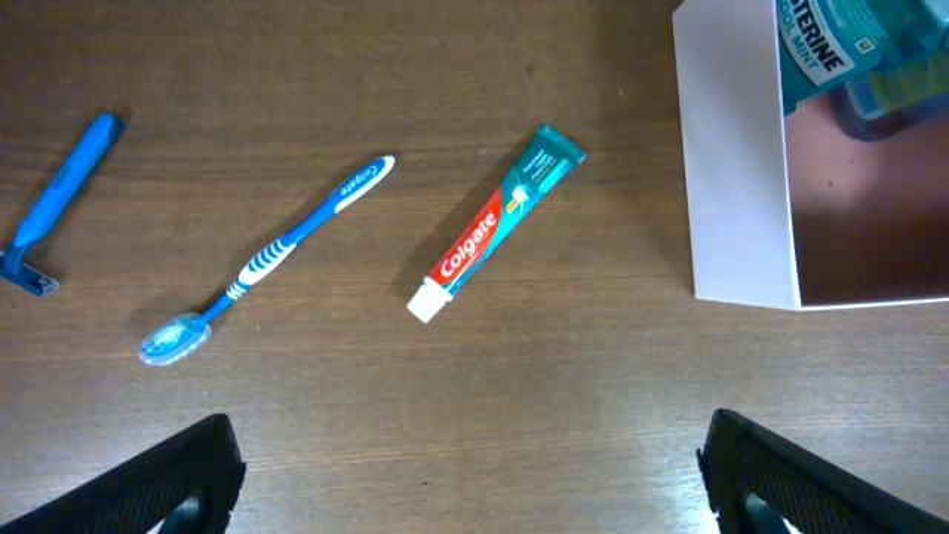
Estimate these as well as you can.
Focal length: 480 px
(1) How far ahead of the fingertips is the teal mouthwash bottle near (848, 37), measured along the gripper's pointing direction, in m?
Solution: 0.166 metres
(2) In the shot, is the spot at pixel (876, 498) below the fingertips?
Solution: yes
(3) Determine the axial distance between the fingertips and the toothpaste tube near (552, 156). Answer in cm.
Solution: 23.0 centimetres
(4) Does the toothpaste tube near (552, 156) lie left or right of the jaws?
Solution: right
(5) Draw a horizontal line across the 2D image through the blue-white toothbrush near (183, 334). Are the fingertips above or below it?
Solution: below
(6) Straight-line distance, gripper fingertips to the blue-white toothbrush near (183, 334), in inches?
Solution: 9.9 inches
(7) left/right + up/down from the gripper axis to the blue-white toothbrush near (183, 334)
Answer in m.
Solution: left by 0.171 metres / down by 0.087 metres
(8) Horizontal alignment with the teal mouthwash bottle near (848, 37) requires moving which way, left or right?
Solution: right
